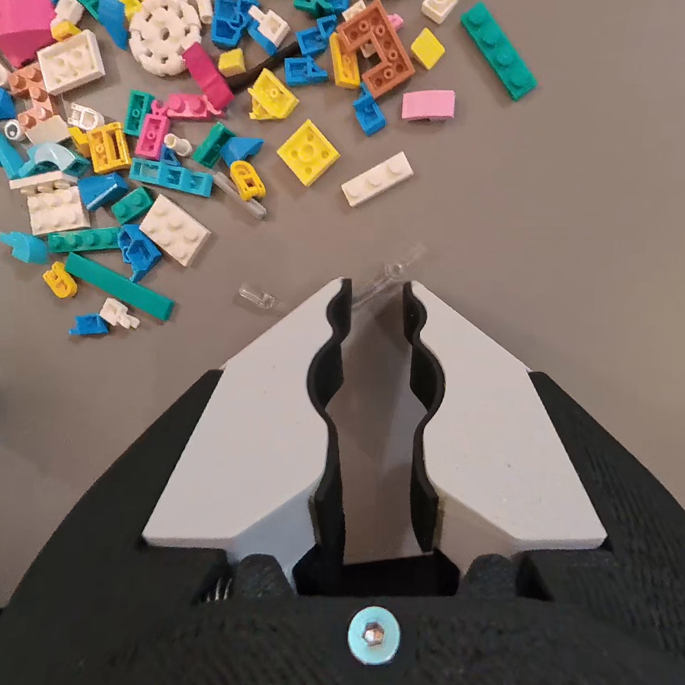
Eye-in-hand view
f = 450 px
How far away from the viewer does the point at (374, 25) sit? Tell me briefly.
Answer: I'd say 14.2 centimeters.
Which lies at a shorter distance from the camera: the point at (660, 222) or the point at (308, 397)? Tell me briefly.
Answer: That's the point at (308, 397).
Can you tell how far the point at (254, 438) is from the camera? Tell me briefly.
Answer: Roughly 8.2 centimeters.
When you look at this picture and think about how far things are from the camera, which would you say is nearer, the point at (496, 502) or the point at (627, 60)? Tell me briefly.
Answer: The point at (496, 502), by the look of it.
Depth reading at the point at (376, 489)? Tell me briefly.
Answer: Its depth is about 16.5 centimeters.
